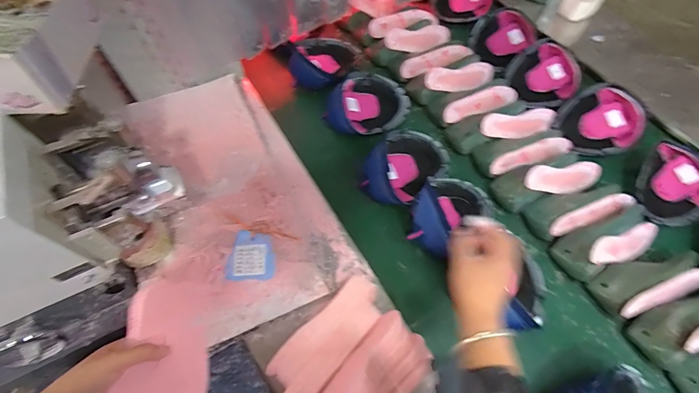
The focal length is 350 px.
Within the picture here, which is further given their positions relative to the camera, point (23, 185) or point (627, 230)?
point (627, 230)

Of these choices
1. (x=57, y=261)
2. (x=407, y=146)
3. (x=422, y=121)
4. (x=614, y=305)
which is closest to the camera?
(x=57, y=261)

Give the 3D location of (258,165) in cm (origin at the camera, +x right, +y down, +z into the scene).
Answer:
(-18.2, -6.2, 71.1)

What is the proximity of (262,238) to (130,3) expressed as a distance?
453mm

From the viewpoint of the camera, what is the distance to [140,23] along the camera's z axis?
24.84 inches

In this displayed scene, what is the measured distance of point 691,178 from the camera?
2.381 ft

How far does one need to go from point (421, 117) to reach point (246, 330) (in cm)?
59.4

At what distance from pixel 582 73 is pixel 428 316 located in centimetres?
67.7

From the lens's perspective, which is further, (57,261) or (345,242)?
(345,242)

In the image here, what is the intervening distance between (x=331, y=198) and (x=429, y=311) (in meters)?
0.287

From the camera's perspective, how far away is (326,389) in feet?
1.566

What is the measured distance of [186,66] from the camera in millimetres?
759

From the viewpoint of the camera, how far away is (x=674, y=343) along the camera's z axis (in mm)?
565

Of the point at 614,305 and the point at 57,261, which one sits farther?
the point at 614,305

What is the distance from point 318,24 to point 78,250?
71.3 centimetres

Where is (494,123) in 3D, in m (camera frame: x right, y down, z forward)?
(0.316, -0.159, 0.773)

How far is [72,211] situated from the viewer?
0.513m

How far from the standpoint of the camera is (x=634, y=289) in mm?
586

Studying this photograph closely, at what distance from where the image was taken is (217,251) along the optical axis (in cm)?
62.8

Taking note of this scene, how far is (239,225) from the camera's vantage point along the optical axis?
2.141ft

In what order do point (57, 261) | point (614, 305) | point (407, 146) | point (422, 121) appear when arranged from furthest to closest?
point (422, 121) → point (407, 146) → point (614, 305) → point (57, 261)

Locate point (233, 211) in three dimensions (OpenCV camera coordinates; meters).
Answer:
(-0.217, 0.028, 0.664)

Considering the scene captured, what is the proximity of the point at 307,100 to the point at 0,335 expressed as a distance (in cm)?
68.3
